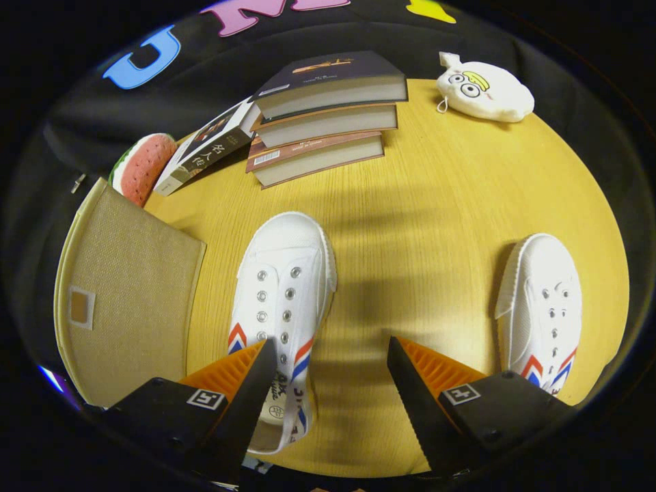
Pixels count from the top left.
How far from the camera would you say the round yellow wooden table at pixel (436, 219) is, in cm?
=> 20.5 cm
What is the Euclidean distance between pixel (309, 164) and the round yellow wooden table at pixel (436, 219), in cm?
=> 16.9 cm
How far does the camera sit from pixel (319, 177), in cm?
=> 27.2 cm
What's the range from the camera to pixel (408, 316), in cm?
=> 17.5 cm
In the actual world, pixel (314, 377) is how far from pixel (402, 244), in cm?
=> 16.6 cm
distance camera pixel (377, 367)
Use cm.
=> 16.3 cm
